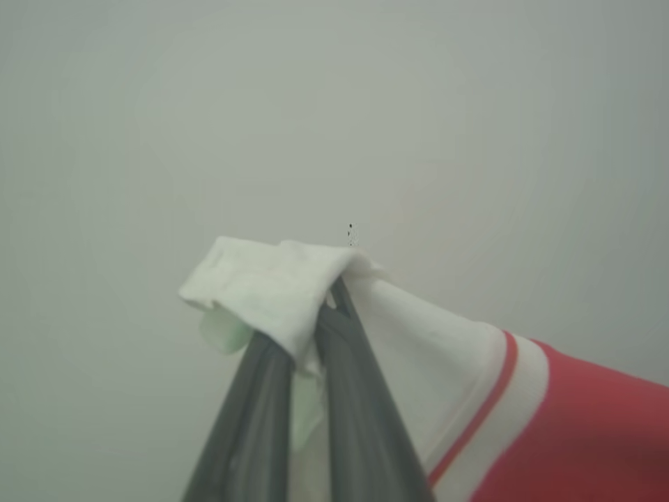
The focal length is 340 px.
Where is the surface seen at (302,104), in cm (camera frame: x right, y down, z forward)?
(-4.1, -18.7, 42.5)

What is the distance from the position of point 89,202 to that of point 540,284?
0.58 m

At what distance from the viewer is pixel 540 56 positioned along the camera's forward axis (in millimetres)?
482

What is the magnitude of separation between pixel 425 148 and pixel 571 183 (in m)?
0.23

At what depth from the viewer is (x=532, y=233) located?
18.55 inches

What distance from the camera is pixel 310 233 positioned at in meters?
0.42

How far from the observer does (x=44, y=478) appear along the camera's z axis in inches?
13.98

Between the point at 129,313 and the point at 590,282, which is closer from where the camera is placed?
the point at 129,313

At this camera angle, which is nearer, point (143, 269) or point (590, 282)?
point (143, 269)

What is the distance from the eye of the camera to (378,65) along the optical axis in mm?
442

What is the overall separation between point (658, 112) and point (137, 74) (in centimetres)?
75.1

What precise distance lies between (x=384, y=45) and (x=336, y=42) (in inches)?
2.53

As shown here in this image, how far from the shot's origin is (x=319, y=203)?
42.4 centimetres

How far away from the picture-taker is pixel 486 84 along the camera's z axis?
0.47 m

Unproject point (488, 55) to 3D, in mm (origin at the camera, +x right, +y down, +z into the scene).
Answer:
(216, -275, 468)

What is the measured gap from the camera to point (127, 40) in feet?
1.24

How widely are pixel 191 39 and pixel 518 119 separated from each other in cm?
44.5

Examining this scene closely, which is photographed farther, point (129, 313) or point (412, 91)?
point (412, 91)

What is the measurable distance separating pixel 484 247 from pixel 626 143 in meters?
0.29

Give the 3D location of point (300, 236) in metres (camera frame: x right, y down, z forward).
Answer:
(-0.043, -0.018, 0.419)

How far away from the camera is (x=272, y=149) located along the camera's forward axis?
1.371ft
